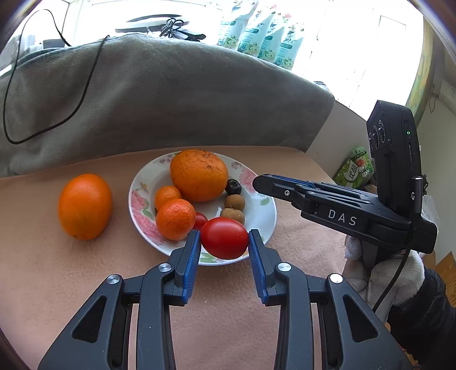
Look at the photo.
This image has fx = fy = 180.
- Would the red tomato located at (224, 236) make it through a 2 centimetres-wide passage?
- No.
- What is the distance between the camera and the red tomato located at (224, 236) (cm)? No need to be exact. Don't use digits.
- Eleven centimetres.
- Not the pixel distance, the real one: how far is the floral plate located at (260, 212) from the red tomato located at (224, 236) (cm)? No need to be exact. Don't use digits.
- Twelve centimetres.
- Please tell me the depth of the dark fruit located at (233, 186) as seen from the camera. [cm] No need to be exact. Don't use digits.
- Twenty-three centimetres.
